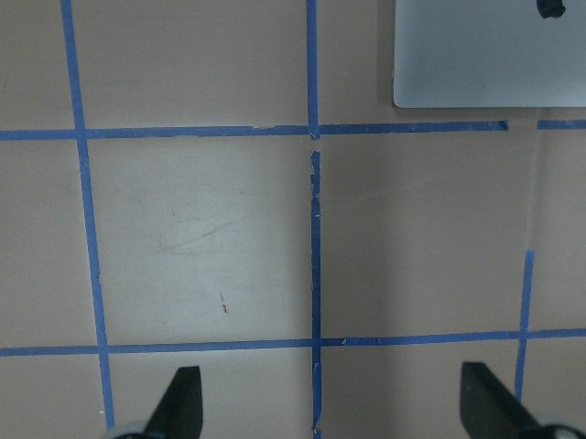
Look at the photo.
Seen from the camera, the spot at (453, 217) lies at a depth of 0.466 m.
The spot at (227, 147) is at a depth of 0.444 m.
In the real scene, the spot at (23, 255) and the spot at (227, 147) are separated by 0.252 m, point to point.
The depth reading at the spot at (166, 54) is 0.425 m.
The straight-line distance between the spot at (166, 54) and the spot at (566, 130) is 0.427 m.
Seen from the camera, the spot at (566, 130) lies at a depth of 0.452 m.
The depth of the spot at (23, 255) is 0.458 m.
